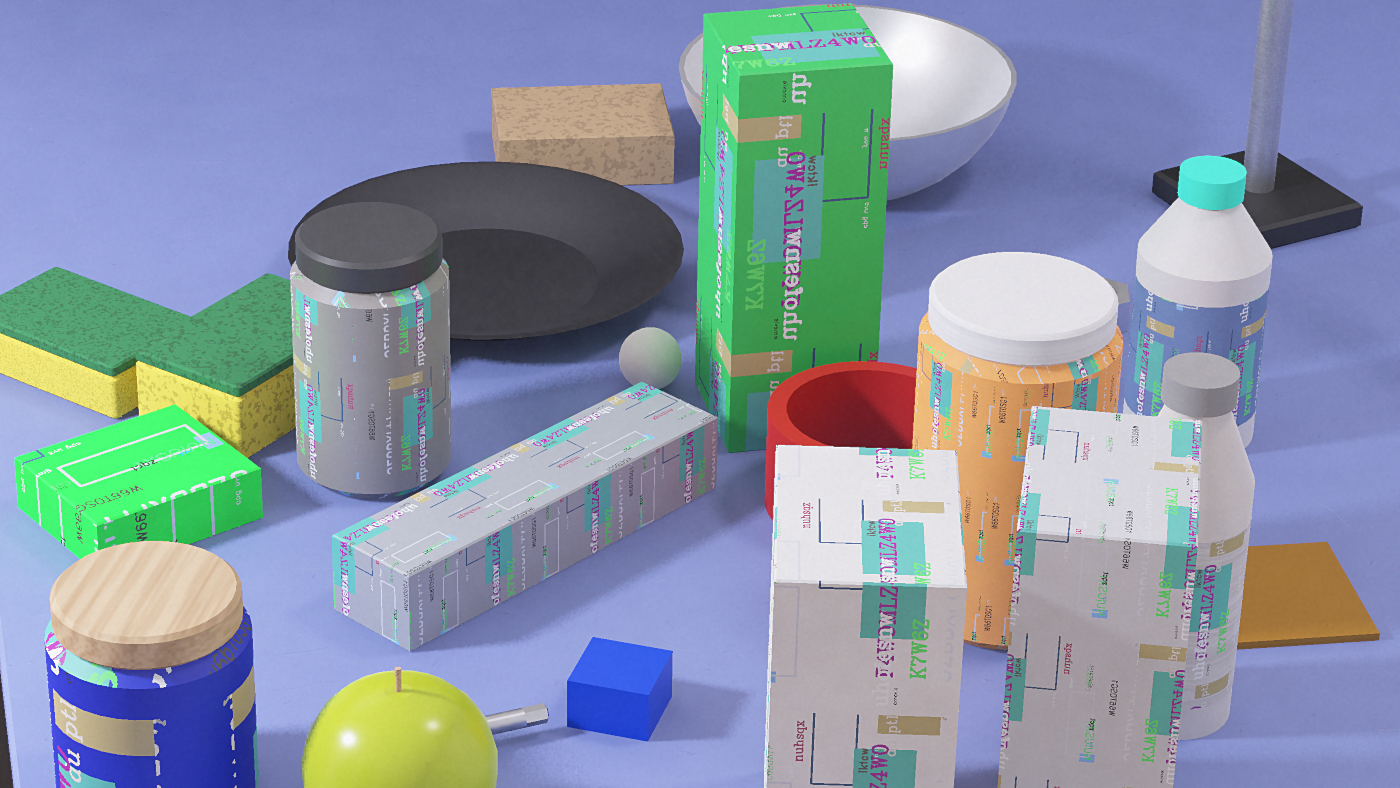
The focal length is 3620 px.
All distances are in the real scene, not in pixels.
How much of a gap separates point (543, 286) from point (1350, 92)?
1.710 ft

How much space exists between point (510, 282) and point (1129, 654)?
1.888ft

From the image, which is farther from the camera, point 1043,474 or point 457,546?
point 457,546

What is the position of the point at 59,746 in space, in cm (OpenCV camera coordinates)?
(-24.8, 13.6, 139.9)

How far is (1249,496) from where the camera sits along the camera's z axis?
144.1 centimetres

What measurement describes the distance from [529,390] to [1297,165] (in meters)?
0.465

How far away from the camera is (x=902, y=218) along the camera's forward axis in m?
1.901

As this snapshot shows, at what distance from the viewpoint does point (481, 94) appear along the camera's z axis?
6.649 feet

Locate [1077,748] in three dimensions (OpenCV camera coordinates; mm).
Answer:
(140, 132, 1346)

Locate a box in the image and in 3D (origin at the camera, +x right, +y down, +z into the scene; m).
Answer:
(788, 204), at (0.040, -0.085, 1.624)

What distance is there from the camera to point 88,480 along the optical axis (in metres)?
1.594

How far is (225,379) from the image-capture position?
1.648 meters

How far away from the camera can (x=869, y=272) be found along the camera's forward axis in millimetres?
1650

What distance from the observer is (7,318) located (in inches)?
67.70

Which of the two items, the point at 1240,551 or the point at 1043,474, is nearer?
the point at 1043,474

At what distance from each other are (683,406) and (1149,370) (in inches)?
8.60

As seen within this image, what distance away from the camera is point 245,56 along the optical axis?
206.5cm

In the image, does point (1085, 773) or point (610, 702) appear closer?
point (1085, 773)
